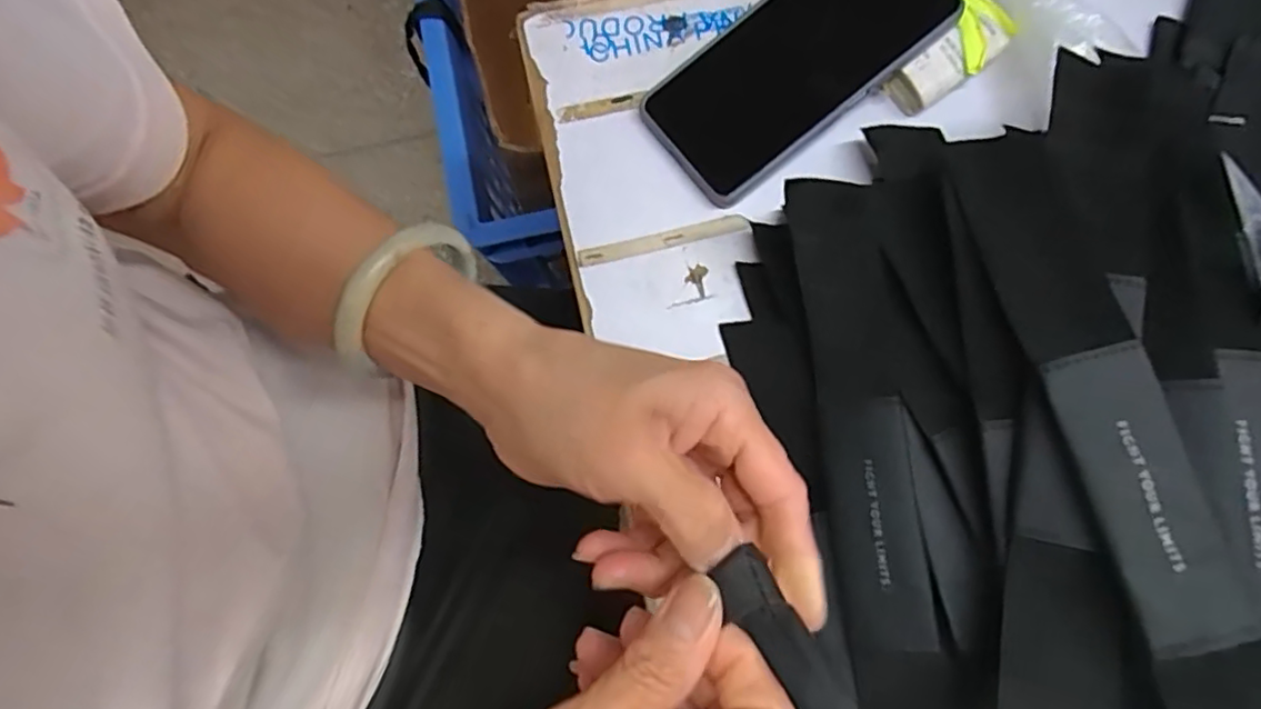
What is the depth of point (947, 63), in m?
0.36
